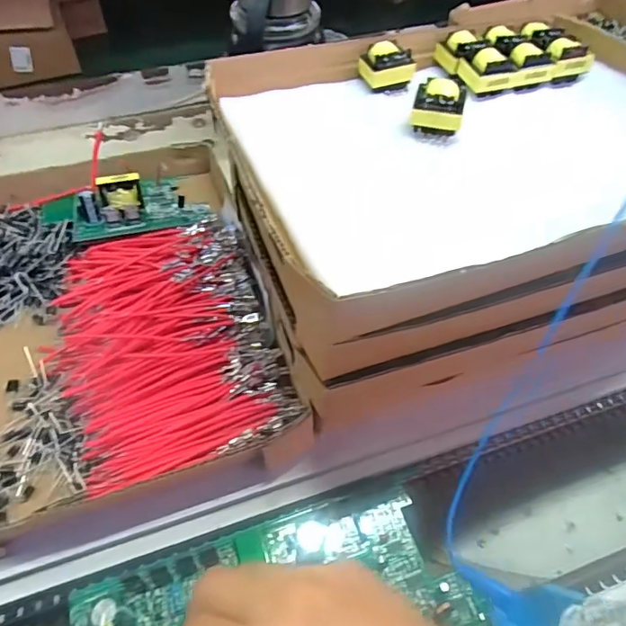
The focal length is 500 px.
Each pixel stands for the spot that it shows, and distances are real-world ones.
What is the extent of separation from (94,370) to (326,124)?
0.23 metres

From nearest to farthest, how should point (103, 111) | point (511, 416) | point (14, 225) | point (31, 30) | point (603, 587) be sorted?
point (603, 587)
point (511, 416)
point (14, 225)
point (103, 111)
point (31, 30)

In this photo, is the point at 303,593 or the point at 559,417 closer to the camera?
the point at 303,593

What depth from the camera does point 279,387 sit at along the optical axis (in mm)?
326

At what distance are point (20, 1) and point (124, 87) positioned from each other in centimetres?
194.7

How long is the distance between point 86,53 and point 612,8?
99.26 inches

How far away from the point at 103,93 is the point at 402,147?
363mm

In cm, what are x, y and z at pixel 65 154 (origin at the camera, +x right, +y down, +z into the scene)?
(-26.9, -17.2, 54.2)

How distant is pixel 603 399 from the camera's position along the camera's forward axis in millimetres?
363

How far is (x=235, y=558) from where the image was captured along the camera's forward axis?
295 mm

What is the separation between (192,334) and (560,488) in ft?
1.07

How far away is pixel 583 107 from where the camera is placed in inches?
14.20

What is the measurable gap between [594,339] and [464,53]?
232mm

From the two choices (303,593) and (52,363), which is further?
(52,363)

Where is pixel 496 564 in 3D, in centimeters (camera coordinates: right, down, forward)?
(14.2, 19.5, 38.7)

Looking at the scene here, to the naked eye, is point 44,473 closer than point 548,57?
Yes

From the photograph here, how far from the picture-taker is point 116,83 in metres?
0.53

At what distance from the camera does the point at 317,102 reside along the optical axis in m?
0.37

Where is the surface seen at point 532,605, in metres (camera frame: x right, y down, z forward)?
(0.089, 0.118, 0.201)

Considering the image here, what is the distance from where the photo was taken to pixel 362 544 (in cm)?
30.0

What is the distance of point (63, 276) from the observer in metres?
0.39

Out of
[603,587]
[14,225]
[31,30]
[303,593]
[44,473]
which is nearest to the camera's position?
[303,593]

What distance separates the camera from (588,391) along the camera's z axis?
0.36m
